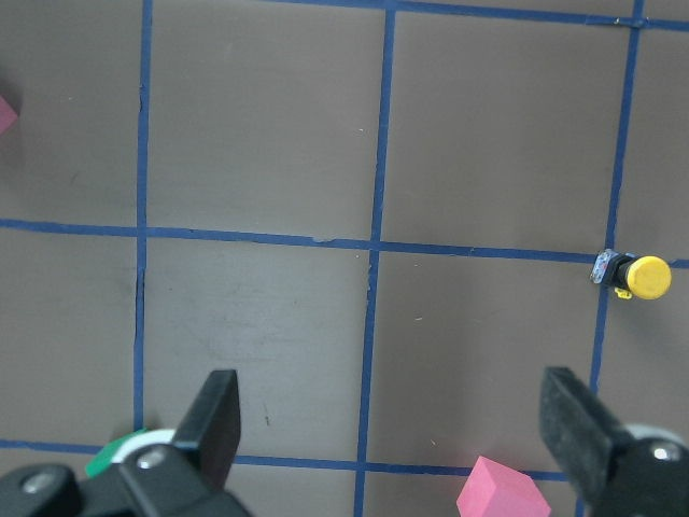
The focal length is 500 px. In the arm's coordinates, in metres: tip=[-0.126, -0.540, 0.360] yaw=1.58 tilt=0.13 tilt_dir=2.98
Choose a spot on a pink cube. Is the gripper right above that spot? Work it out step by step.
Pink cube: at (496, 490)
Where the gripper would land: (365, 267)
Gap right in the image ~ 0.120 m
Gap up in the image ~ -0.209 m
Image right, in the arm's axes = (cos(yaw), sin(yaw)) = (cos(1.58), sin(1.58)) = (-0.009, 1.000)
Image up, in the arm's axes = (-sin(yaw), cos(yaw)) = (-1.000, -0.009)
Move = gap right * image right + gap up * image up = 0.120 * (-0.009, 1.000) + (-0.209) * (-1.000, -0.009) = (0.208, 0.122) m
Target = tip + move = (-0.126, -0.540) + (0.208, 0.122) = (0.082, -0.418) m
Distance to move = sqrt(0.208**2 + 0.122**2) = 0.241 m
Lined up (within 0.02 m)? 0.241 >= 0.02, so no
